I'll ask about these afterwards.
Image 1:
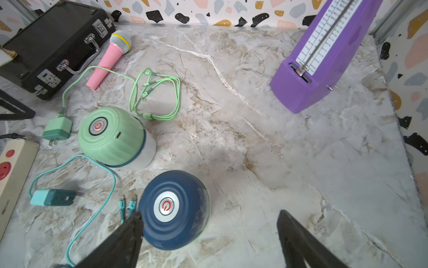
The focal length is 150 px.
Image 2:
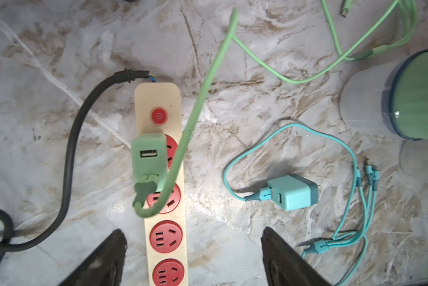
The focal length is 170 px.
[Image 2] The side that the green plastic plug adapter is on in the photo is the right.
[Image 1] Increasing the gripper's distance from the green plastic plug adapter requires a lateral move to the right.
